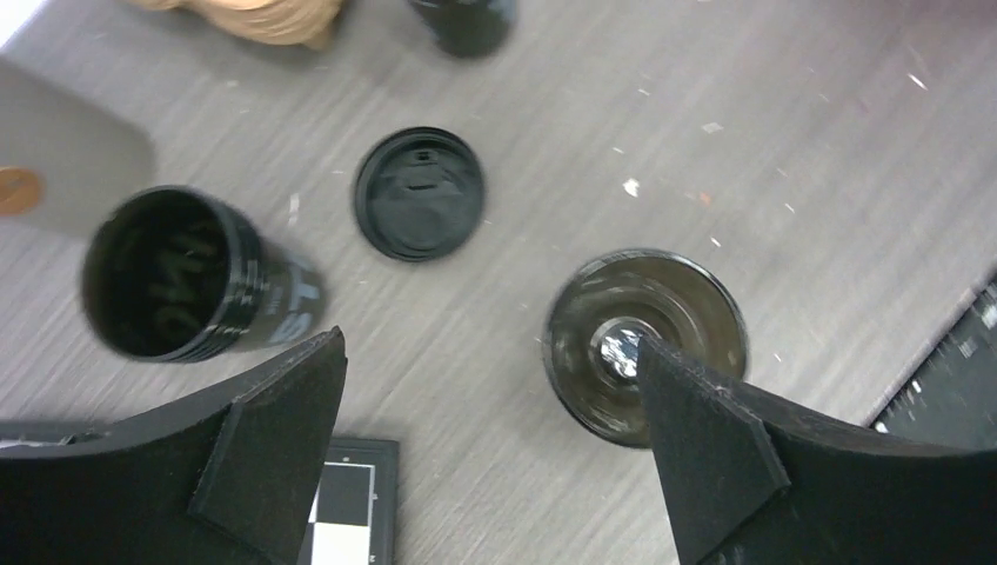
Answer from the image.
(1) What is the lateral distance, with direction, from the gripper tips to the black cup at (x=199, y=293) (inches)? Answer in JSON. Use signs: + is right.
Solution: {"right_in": -7.2}
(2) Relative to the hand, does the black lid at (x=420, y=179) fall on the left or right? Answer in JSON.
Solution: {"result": "left"}
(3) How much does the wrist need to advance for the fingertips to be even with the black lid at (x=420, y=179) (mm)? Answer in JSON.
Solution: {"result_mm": 196}
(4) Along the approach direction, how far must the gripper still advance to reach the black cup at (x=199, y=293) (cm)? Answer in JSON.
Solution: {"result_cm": 11.5}
